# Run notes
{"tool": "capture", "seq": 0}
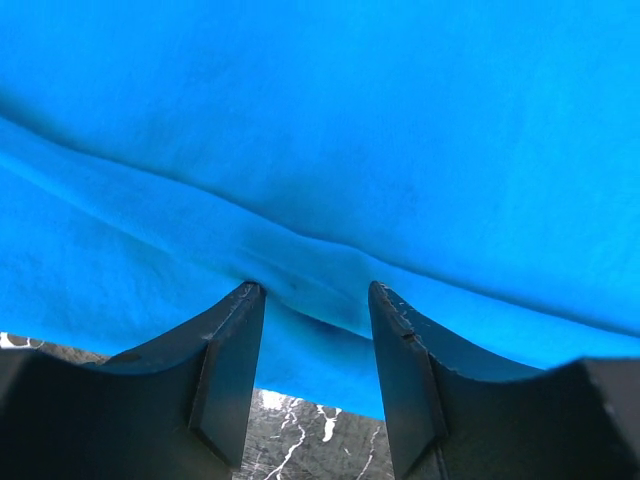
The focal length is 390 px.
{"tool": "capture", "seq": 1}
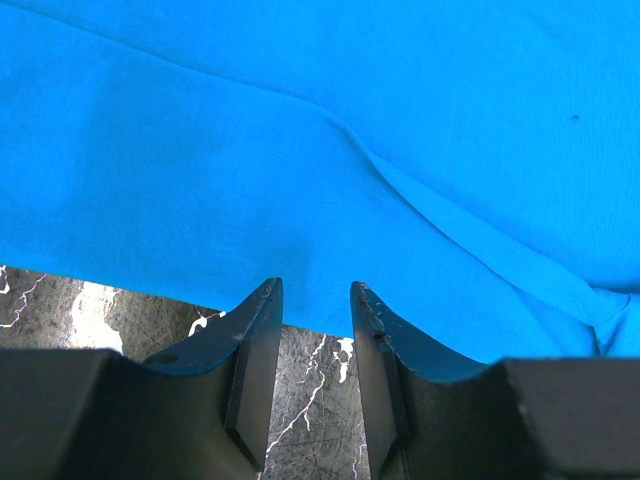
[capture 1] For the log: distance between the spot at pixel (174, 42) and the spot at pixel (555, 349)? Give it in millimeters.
281
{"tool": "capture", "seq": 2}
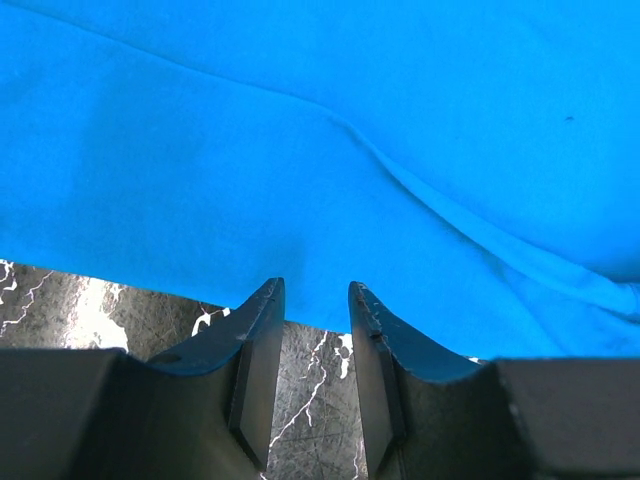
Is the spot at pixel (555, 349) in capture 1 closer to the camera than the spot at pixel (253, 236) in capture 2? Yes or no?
No
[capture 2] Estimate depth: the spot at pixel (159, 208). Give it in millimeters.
189
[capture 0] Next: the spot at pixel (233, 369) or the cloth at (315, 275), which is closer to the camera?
spot at pixel (233, 369)
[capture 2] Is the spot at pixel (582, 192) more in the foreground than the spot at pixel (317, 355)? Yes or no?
No
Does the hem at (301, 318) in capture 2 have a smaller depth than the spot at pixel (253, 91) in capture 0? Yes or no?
No
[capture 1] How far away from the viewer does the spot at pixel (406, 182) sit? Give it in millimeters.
218
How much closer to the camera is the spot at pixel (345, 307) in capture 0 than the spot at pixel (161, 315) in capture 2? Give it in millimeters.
38
